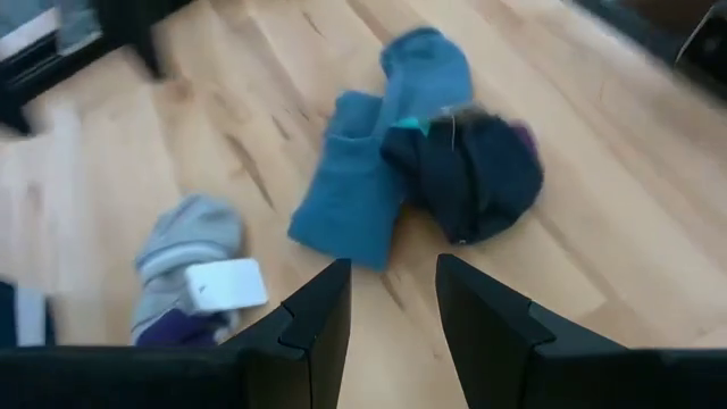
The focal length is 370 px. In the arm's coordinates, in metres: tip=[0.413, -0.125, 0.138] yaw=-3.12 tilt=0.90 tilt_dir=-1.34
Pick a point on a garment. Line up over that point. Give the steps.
Garment: pixel (344, 216)
Going straight down, the gripper lands at: (440, 345)
Error right in the image ≈ -0.050 m
Error up in the image ≈ 0.076 m
Image right, in the arm's axes = (cos(yaw), sin(yaw)) = (cos(-3.12), sin(-3.12)) = (-1.000, -0.022)
Image up, in the arm's axes = (-sin(yaw), cos(yaw)) = (0.022, -1.000)
Move = error right · image right + error up · image up = -0.050 · (-1.000, -0.022) + 0.076 · (0.022, -1.000) = (0.052, -0.075) m
New position = tip + move = (0.413, -0.125) + (0.052, -0.075) = (0.465, -0.200) m
Distance to move = √(0.052² + (-0.075)²) = 0.091 m
Lined up to begin with (within 0.02 m)? 0.091 ≥ 0.02, so no
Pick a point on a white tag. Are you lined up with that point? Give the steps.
White tag: pixel (225, 285)
Going straight down, the gripper lands at: (440, 345)
Error right in the image ≈ -0.136 m
Error up in the image ≈ 0.040 m
Image right, in the arm's axes = (cos(yaw), sin(yaw)) = (cos(-3.12), sin(-3.12)) = (-1.000, -0.022)
Image up, in the arm's axes = (-sin(yaw), cos(yaw)) = (0.022, -1.000)
Move = error right · image right + error up · image up = -0.136 · (-1.000, -0.022) + 0.040 · (0.022, -1.000) = (0.137, -0.037) m
New position = tip + move = (0.413, -0.125) + (0.137, -0.037) = (0.550, -0.162) m
Distance to move = √(0.137² + (-0.037)²) = 0.142 m
Lined up (within 0.02 m)? 0.142 ≥ 0.02, so no
